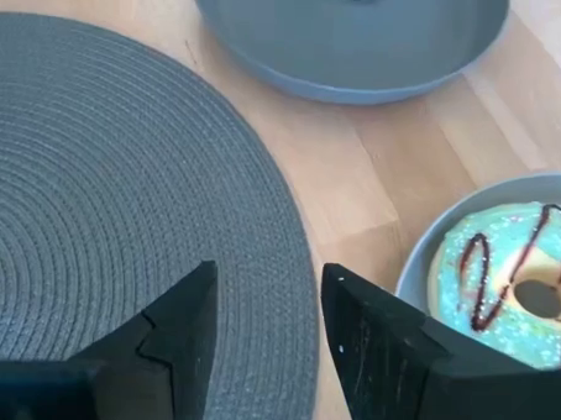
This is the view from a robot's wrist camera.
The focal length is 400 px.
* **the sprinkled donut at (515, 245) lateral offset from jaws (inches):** right: 4.0
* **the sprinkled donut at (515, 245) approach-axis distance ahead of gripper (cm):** 5.2
